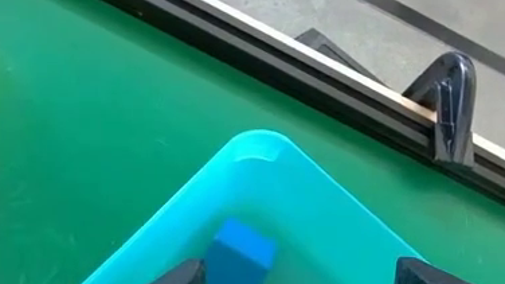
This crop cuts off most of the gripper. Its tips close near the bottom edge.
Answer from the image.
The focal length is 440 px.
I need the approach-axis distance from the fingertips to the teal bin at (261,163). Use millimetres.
93
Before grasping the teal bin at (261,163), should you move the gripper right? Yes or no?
No.
